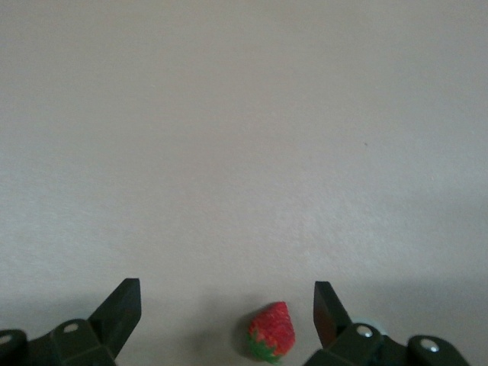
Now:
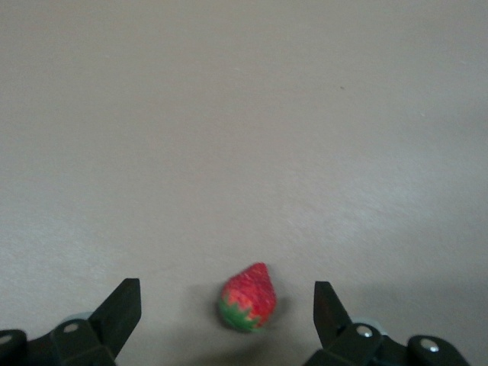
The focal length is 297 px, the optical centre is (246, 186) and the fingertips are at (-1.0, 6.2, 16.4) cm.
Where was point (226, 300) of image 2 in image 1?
[253, 336]
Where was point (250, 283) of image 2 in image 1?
[275, 325]
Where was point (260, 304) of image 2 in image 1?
[283, 343]
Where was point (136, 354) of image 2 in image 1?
out of view
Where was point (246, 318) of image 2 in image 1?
[271, 354]
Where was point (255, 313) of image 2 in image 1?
[278, 350]
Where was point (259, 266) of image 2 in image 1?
[281, 306]
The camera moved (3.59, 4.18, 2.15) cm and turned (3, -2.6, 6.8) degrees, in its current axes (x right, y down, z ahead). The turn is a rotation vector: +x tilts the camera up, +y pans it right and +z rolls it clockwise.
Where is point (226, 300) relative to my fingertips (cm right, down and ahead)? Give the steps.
Same point in image 1: (253, 336)
Lens distortion: small
Corrected for the turn = (253, 336) rotated by (-3, 2.6, -6.8) degrees = (286, 354)
Shift in x = 286 - 226 = 60 px
Pixels from centre = 286 - 246 = 40 px
Depth = (focal length * move right - pixels from centre * move ahead) / shift = (297 * 3.59 - 40 * 2.15) / 60 = (1066.23 - 86) / 60 = 980.23 / 60 = 16.3 cm
Right of the camera = (x - centre x) * depth / focal length = (226 - 246) * 16.3 / 297 = -1.1 cm
Down from the camera = (y - centre y) * depth / focal length = (300 - 186) * 16.3 / 297 = 6.3 cm
Offset = (right, down, depth) - fingertips = (-1.1, 6.3, 16.3) - (-1.0, 6.2, 16.4) = (-0.1, 0.1, -0.1) cm
Between the fingers? yes
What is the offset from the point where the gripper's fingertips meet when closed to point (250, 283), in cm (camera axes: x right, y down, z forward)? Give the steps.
Same point in image 1: (275, 325)
Lens distortion: small
Corrected for the turn = (275, 325) rotated by (-3, 2.6, -6.8) degrees = (307, 340)
Shift in x = 307 - 250 = 57 px
Pixels from centre = 307 - 246 = 61 px
Depth = (focal length * move right - pixels from centre * move ahead) / shift = (297 * 3.59 - 61 * 2.15) / 57 = (1066.23 - 131.15) / 57 = 935.08 / 57 = 16.4 cm
Right of the camera = (x - centre x) * depth / focal length = (250 - 246) * 16.4 / 297 = 0.2 cm
Down from the camera = (y - centre y) * depth / focal length = (283 - 186) * 16.4 / 297 = 5.4 cm
Offset = (right, down, depth) - fingertips = (0.2, 5.4, 16.4) - (-1.0, 6.2, 16.4) = (1.2, -0.8, 0.0) cm
Between the fingers? yes
